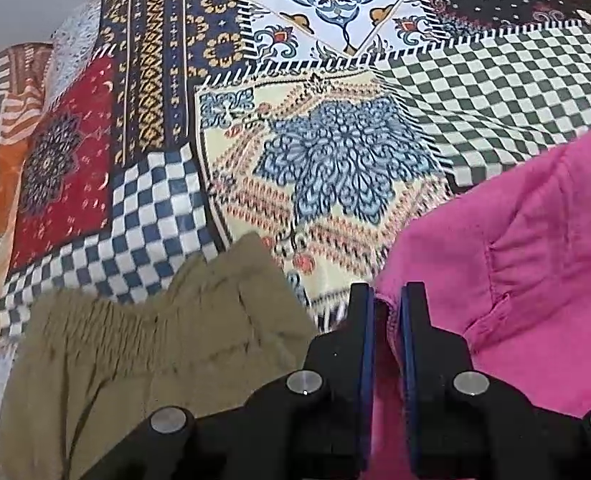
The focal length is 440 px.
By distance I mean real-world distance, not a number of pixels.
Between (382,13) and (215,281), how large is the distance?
1.101 feet

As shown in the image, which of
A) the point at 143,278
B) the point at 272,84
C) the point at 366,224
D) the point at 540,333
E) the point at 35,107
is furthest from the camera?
the point at 35,107

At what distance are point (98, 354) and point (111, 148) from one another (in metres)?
0.193

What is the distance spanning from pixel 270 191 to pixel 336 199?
0.169ft

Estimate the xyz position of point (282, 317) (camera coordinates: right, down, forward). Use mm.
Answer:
(-9, 49, 281)

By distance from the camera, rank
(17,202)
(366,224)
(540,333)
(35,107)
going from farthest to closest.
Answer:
(35,107)
(17,202)
(366,224)
(540,333)

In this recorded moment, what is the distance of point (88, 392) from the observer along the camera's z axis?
250mm

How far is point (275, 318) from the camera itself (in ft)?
0.921

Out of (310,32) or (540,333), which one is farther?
(310,32)

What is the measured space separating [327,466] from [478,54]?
1.400ft

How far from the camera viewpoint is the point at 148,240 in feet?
1.081

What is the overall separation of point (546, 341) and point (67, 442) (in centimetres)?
27.1

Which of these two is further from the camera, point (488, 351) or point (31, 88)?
point (31, 88)

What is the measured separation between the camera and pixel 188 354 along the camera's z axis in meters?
0.269

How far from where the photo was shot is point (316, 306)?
0.922 ft

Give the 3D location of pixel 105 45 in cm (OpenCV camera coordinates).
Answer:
(-22.1, -20.1, 42.2)

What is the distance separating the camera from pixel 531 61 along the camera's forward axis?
1.219 ft

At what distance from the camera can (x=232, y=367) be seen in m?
0.256

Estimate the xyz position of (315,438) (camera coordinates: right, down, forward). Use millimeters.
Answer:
(2, 35, 73)

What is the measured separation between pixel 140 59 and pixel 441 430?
441mm

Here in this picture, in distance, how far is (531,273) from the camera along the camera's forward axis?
0.160m

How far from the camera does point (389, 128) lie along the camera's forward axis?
1.027 ft

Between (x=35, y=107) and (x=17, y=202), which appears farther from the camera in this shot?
(x=35, y=107)
